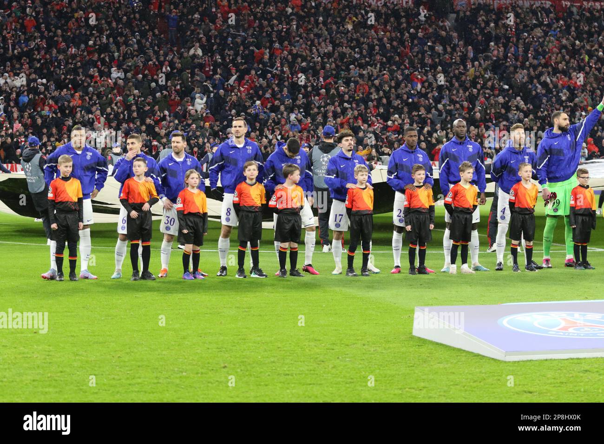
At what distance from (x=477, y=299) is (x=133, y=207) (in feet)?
14.5

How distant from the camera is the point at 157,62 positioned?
48906mm

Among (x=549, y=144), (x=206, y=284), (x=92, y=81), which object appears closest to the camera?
(x=206, y=284)

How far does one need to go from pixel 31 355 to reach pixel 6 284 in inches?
268

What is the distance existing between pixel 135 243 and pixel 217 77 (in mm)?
30986

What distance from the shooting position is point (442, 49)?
55.8m

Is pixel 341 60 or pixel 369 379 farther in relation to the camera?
pixel 341 60

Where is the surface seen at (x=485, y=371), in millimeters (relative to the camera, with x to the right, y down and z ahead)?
(1207, 984, 9984)

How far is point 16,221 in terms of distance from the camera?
34.9 metres

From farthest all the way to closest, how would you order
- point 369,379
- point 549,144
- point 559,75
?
point 559,75, point 549,144, point 369,379

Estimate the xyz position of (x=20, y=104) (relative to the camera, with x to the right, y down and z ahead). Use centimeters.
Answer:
(-812, -339, 4391)

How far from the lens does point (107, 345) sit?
11523 mm

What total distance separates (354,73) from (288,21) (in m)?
4.21

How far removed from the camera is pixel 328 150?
23.0m

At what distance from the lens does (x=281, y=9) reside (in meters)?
55.0

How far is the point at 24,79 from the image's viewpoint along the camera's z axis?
1768 inches

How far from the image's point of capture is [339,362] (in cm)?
1059

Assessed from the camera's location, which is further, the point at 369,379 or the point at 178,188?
the point at 178,188

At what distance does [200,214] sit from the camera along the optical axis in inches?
719

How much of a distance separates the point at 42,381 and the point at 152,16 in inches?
1699

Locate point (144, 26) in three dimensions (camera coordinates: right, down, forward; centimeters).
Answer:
(-526, -654, 5087)

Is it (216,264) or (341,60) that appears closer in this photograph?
(216,264)

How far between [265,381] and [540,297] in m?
6.70
